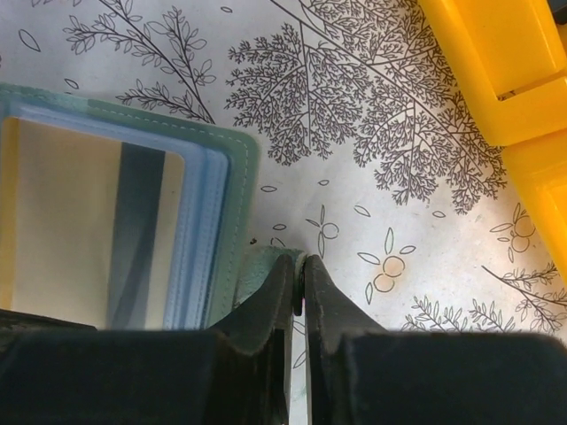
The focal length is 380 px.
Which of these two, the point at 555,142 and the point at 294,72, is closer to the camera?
the point at 555,142

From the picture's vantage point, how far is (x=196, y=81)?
5.42 inches

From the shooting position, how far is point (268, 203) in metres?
0.148

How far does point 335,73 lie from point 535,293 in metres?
0.132

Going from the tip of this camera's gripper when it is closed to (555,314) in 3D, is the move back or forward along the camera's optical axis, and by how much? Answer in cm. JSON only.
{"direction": "forward", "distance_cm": 2.0}

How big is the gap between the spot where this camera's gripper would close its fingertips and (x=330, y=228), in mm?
19

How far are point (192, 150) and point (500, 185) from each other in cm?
12.4

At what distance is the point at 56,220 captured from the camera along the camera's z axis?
0.133 meters

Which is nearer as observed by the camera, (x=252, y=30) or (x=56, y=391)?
(x=56, y=391)

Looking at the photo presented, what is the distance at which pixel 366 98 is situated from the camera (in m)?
0.144

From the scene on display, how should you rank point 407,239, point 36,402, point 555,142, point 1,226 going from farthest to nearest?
point 407,239
point 1,226
point 555,142
point 36,402

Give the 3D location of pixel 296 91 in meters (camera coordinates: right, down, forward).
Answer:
(0.005, -0.045, 0.142)

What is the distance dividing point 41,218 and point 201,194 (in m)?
0.054

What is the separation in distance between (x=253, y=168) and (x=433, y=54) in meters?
0.081

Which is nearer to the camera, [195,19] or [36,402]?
[36,402]

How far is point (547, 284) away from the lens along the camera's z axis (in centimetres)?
16.6

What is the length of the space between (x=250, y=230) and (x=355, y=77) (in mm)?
70

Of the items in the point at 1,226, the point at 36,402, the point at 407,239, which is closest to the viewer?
the point at 36,402

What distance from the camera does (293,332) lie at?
0.262ft

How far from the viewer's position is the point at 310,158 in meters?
0.146

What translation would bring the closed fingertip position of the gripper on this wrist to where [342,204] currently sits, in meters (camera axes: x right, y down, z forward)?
(0.017, -0.023, 0.002)

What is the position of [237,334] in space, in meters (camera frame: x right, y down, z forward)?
(-0.009, 0.024, 0.076)

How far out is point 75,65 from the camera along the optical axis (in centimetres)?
13.3

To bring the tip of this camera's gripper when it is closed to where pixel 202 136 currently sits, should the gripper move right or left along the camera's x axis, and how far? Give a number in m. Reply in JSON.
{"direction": "left", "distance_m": 0.035}

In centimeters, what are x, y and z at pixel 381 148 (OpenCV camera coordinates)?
(3.8, -2.5, 14.8)

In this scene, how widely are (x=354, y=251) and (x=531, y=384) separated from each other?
12.5 cm

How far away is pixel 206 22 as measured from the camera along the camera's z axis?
135 mm
